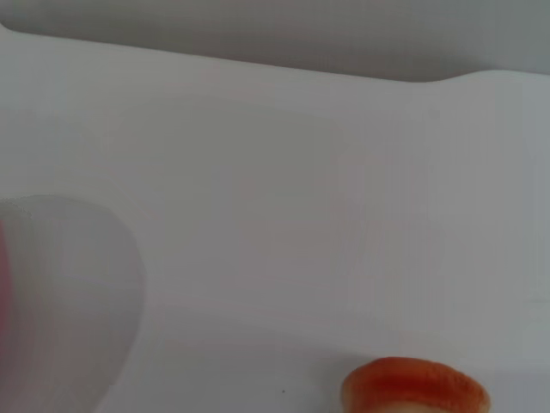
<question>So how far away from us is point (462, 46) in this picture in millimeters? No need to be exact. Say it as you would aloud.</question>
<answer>Three hundred fifty-one millimetres</answer>
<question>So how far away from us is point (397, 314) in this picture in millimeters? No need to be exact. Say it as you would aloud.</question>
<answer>Two hundred seventy-eight millimetres</answer>
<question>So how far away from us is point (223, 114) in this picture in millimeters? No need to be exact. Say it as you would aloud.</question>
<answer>Three hundred fifty-four millimetres</answer>
